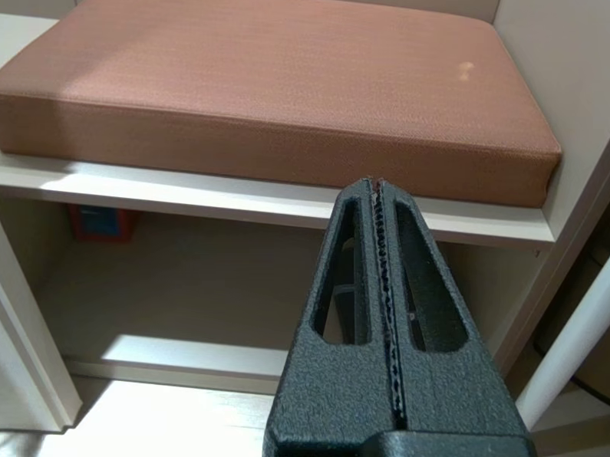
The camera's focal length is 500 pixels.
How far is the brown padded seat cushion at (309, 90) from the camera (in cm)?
61.8
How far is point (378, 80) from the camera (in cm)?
64.1
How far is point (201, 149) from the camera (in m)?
0.587
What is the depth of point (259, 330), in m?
0.866
